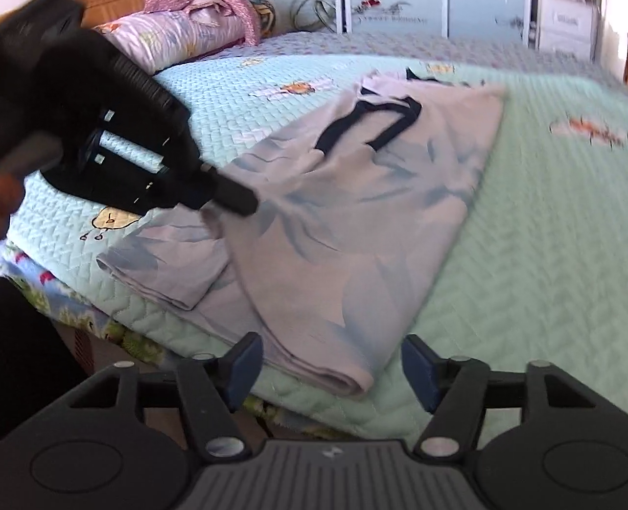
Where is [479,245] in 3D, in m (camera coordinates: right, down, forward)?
(0.132, -0.008, 0.271)

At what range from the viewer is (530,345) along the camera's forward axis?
19.2 centimetres

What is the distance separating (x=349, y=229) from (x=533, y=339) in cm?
17.0

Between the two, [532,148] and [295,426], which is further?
[532,148]

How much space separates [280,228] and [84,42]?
8.60 inches

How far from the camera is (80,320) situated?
0.920 feet

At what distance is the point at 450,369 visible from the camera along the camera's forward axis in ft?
0.31

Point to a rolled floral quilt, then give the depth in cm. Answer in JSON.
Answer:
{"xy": [172, 35], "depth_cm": 116.6}

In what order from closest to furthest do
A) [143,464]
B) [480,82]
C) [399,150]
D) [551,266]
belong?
[143,464]
[551,266]
[399,150]
[480,82]

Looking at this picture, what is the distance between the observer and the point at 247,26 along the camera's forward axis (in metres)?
1.42

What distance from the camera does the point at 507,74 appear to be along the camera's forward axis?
784 millimetres

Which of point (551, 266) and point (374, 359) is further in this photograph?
point (551, 266)

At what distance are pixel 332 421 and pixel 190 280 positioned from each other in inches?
5.99

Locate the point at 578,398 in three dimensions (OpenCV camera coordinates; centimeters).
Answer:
(6.1, 3.4, 6.4)

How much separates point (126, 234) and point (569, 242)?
42.0cm

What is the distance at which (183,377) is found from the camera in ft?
0.27

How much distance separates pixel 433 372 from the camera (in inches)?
3.78

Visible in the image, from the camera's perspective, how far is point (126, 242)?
318mm
